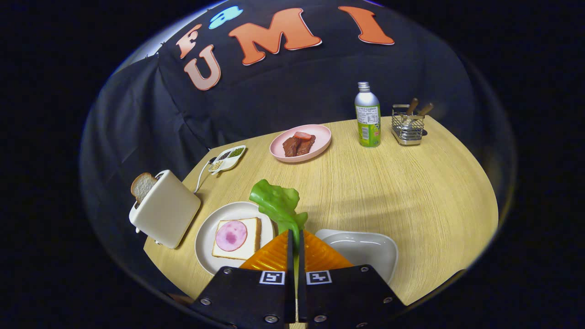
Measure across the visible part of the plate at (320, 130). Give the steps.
Actual size ≈ 20.7 cm
Opposite edges: (271, 153), (331, 133)
Size in the image = √((331 − 271)² + (153 − 133)²) = 63 px
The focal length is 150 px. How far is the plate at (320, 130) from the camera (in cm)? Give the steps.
Depth = focal length × actual size / size in the image = 150 × 20.7 / 63 = 49.3 cm
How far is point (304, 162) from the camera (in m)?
0.41
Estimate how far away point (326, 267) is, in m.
0.08
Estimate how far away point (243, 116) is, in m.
0.77
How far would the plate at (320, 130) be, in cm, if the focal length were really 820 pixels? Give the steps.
Depth = focal length × actual size / size in the image = 820 × 20.7 / 63 = 269.4 cm
